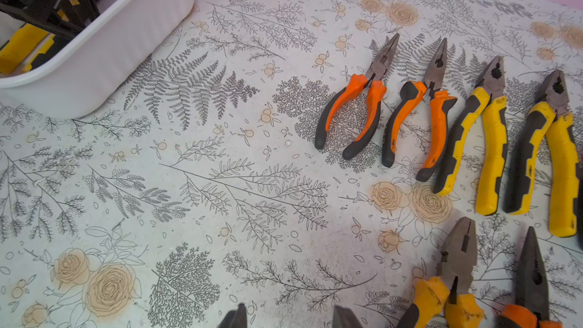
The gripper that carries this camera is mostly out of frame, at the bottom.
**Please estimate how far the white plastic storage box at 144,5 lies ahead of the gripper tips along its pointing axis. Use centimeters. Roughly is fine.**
~24 cm.

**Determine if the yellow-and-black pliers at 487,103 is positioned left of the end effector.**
No.

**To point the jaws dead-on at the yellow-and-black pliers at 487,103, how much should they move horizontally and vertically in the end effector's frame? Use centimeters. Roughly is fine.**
Right by 20 cm; up by 5 cm.

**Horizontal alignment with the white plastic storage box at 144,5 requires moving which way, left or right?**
Left.

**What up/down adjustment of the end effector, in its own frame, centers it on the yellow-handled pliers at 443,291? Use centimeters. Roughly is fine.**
Down by 6 cm.

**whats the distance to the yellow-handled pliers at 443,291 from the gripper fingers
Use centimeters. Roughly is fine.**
~15 cm.

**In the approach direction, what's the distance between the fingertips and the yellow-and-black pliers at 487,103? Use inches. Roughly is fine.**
~8 in.

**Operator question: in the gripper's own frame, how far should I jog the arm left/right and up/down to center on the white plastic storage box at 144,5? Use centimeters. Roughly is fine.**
Left by 15 cm; up by 13 cm.

